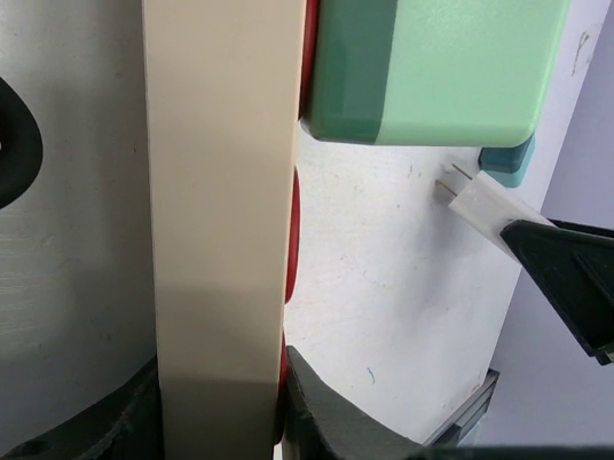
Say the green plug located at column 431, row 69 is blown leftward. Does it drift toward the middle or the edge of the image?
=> the middle
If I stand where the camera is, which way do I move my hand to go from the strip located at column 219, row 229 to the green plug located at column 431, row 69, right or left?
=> right
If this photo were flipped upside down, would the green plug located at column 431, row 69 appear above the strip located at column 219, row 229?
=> no
